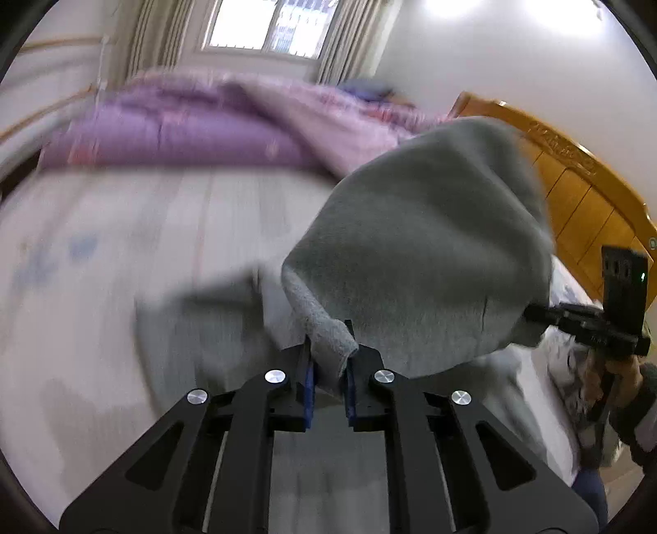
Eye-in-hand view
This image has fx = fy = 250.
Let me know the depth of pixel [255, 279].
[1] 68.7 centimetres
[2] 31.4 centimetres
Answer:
[2]
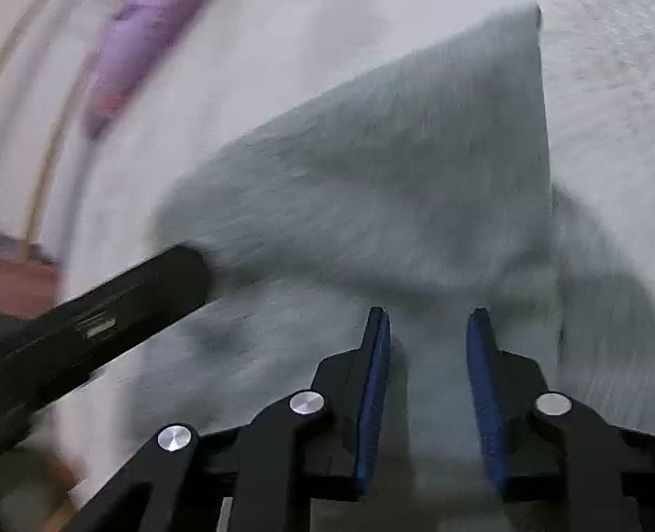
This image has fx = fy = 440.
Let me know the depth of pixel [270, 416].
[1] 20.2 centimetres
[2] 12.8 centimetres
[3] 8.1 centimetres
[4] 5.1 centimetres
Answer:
[3]
